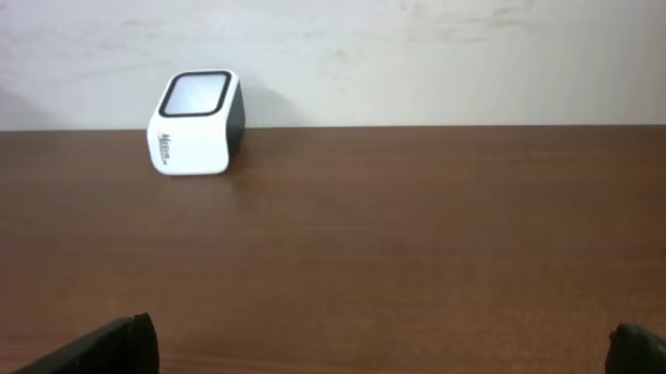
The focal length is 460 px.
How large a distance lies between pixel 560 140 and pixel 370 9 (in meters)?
0.287

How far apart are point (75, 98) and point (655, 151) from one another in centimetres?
76.6

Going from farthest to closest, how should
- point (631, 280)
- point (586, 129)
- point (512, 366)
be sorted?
point (586, 129)
point (631, 280)
point (512, 366)

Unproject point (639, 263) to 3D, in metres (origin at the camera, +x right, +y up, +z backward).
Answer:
(0.247, -0.062, -0.349)

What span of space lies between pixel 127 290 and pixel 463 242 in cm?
27.9

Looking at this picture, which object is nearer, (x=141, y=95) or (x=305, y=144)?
(x=305, y=144)

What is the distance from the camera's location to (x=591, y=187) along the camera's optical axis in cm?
45.2

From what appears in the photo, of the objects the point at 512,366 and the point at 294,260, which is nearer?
the point at 512,366

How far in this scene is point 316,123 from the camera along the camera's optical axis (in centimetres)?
64.2

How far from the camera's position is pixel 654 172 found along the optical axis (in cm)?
46.5

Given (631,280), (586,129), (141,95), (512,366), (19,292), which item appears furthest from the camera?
(141,95)

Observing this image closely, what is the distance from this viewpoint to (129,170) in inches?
22.42

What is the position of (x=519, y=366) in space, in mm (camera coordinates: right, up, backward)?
(118, -113, -280)

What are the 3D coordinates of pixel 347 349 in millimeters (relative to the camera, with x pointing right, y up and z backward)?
(10, -108, -305)

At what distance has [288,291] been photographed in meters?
0.360

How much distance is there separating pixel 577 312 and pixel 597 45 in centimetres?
37.8

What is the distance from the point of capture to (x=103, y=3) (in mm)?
597

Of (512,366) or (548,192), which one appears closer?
(512,366)

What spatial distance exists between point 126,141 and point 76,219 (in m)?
0.190

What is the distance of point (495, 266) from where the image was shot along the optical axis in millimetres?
361

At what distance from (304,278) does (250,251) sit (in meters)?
0.063

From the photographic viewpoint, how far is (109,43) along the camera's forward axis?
62.4 centimetres

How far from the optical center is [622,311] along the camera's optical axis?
30.8cm
